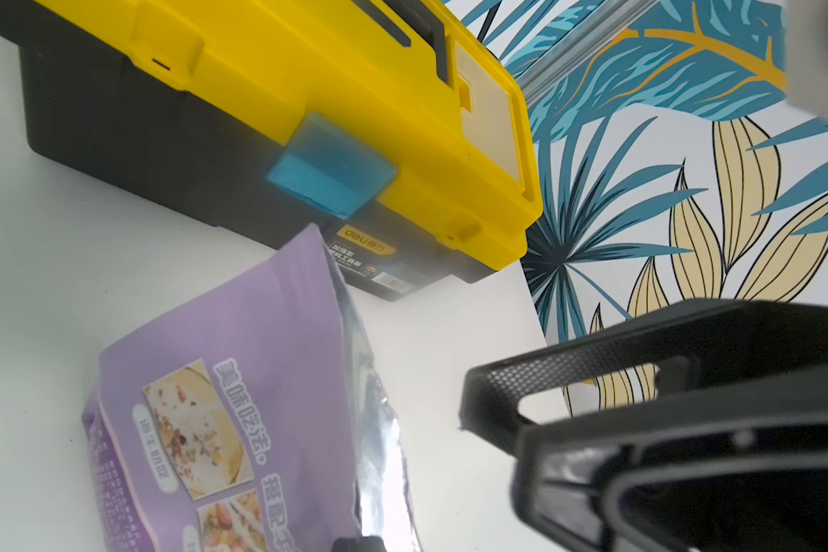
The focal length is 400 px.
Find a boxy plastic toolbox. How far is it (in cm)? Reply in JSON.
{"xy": [276, 103], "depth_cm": 20.9}
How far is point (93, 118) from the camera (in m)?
0.232
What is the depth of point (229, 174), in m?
0.268
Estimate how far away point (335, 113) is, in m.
0.223
